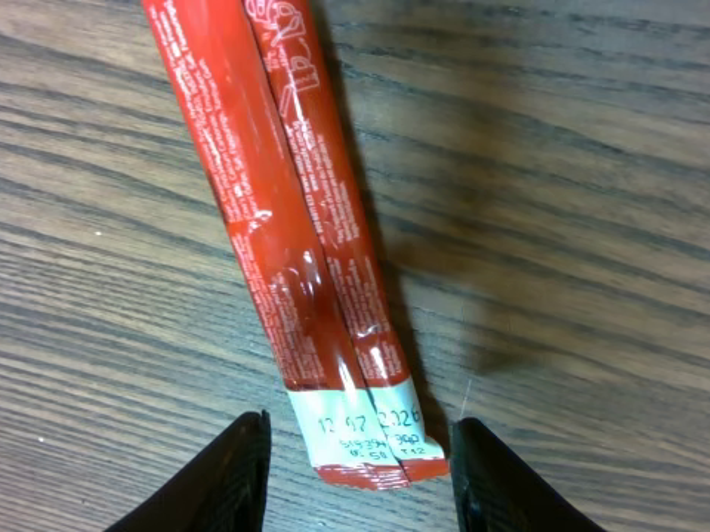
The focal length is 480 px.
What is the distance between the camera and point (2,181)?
10.9 cm
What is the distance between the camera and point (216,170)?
9.0 cm
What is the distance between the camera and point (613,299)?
9.7 cm
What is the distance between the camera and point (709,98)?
8.1 cm
